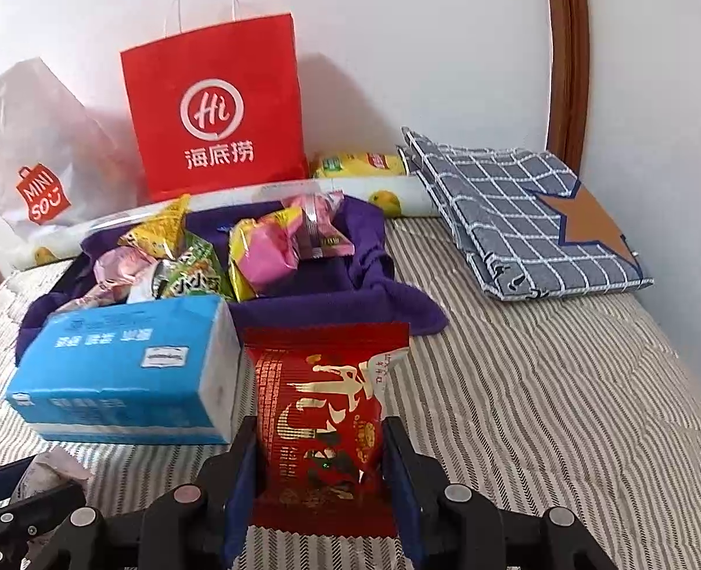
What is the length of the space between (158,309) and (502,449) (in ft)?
0.765

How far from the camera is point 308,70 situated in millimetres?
492

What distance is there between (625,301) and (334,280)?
0.331 meters

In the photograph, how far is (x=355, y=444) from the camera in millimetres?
94

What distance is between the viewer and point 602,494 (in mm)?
152

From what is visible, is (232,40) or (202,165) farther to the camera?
(202,165)

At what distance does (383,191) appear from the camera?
1.426ft

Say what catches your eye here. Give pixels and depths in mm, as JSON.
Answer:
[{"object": "tissue pack", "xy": [123, 373], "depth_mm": 161}, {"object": "red snack packet", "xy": [323, 420], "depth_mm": 97}, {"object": "folded grey checked cloth", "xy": [518, 215], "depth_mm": 393}]

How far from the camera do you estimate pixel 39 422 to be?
0.158 metres

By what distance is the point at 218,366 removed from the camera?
0.194 metres

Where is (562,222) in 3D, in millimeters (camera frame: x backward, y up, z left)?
(-395, 88, -270)

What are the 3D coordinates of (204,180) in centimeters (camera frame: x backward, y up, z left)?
(-44.9, 14.9, 19.6)

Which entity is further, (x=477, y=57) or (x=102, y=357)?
(x=477, y=57)

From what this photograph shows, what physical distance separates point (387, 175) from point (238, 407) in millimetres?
387

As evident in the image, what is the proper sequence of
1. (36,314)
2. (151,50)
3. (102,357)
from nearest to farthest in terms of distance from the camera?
(102,357)
(36,314)
(151,50)

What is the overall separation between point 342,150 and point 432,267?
0.308 meters

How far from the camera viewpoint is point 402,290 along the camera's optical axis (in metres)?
0.272

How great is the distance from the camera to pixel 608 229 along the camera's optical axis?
38.2cm
